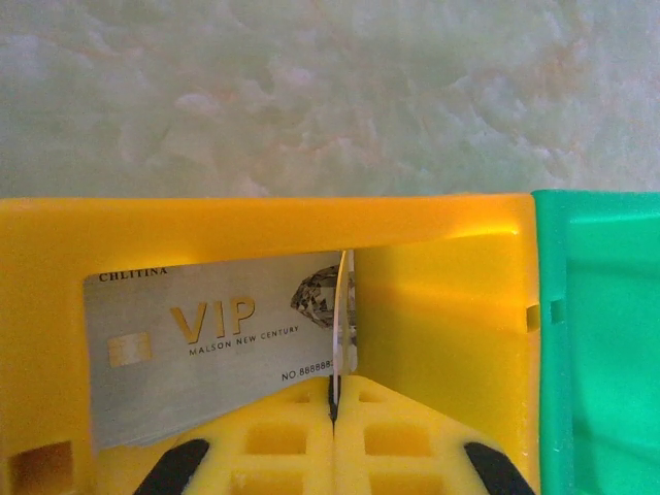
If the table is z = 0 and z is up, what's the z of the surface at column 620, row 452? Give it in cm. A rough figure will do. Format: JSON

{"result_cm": 5}

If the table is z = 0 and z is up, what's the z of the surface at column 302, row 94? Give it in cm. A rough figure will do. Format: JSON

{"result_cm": 0}

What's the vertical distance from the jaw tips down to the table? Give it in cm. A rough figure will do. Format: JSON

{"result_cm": 6}

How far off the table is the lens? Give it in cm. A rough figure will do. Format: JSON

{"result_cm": 14}

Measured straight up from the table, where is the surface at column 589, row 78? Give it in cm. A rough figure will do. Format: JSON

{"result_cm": 0}

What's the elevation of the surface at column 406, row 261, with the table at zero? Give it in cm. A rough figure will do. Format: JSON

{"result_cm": 4}

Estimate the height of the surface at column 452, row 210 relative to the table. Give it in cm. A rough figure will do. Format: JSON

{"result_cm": 8}

